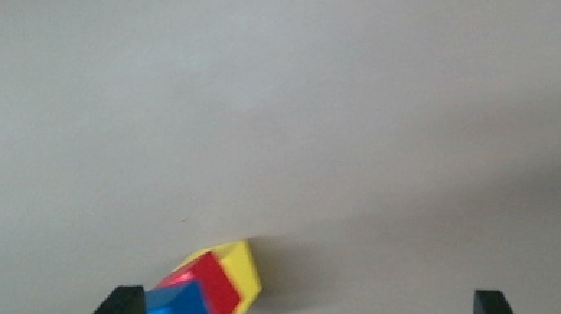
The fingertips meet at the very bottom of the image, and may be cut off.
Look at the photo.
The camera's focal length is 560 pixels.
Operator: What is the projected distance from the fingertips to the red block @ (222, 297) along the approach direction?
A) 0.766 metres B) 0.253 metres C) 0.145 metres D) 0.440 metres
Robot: B)
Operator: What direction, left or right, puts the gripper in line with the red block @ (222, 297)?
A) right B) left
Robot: B)
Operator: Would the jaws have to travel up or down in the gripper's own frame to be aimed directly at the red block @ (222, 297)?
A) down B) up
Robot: A)
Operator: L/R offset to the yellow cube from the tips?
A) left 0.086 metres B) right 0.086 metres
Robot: A)
